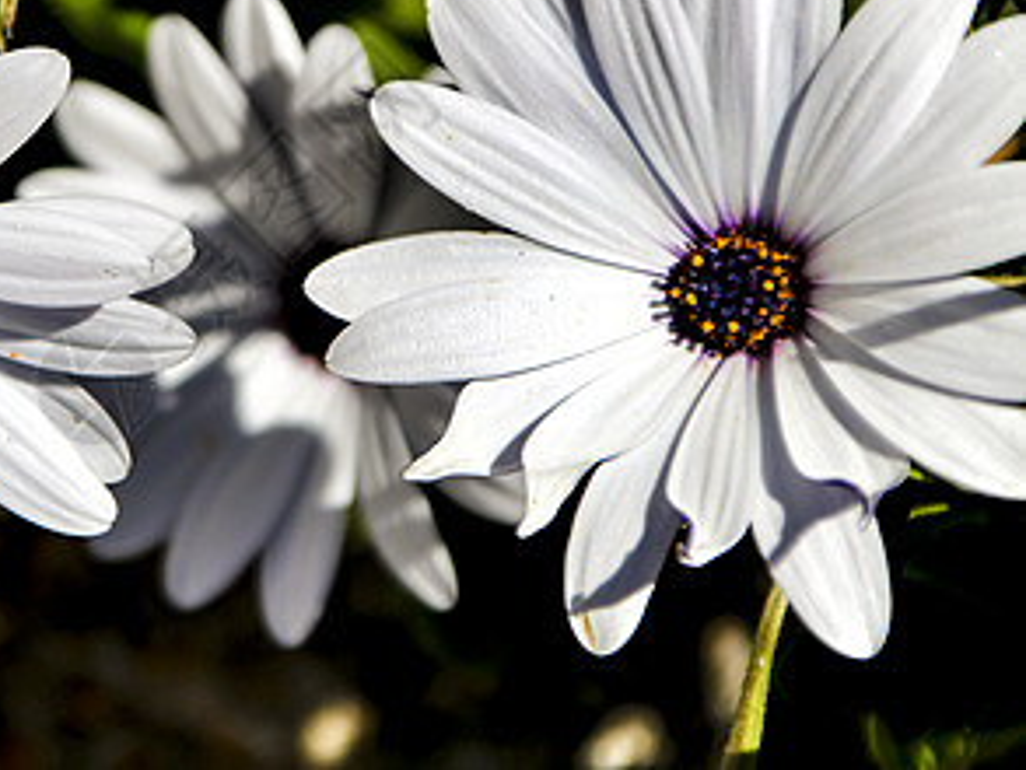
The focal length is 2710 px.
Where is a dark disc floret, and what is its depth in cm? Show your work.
Position in the image: (737, 292)
Edge pixels: (663, 309), (807, 278)
Size in pixels = √((807 - 663)² + (309 - 278)²) = 147 px
Real size ≈ 1.3 cm
Distance = focal length × real size / size in pixels = 2710 × 1.3 / 147 = 24.0 cm
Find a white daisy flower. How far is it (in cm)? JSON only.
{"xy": [253, 320], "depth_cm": 28.0}
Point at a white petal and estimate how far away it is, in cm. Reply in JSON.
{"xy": [733, 22], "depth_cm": 22.7}
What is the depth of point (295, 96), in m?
0.261
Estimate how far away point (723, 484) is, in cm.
22.7
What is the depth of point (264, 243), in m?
0.278
